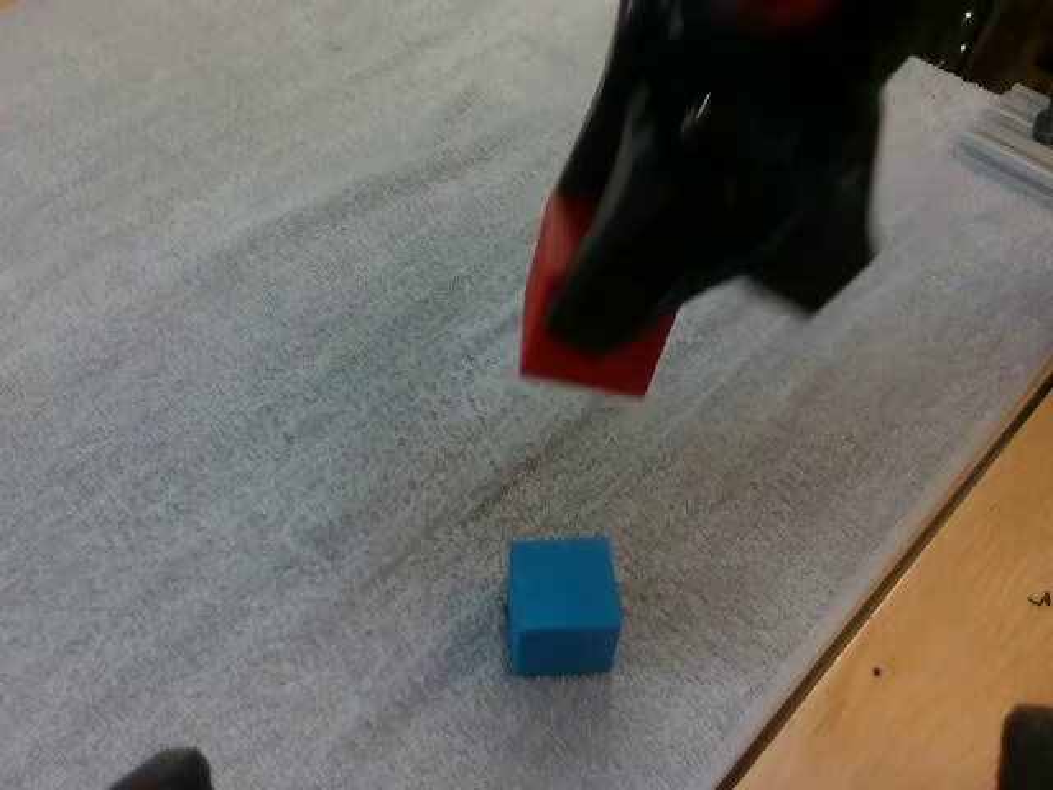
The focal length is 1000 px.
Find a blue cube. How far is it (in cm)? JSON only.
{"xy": [565, 608], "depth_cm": 38.0}
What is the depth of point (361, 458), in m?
0.476
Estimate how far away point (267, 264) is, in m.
0.550
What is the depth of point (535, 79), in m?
0.671
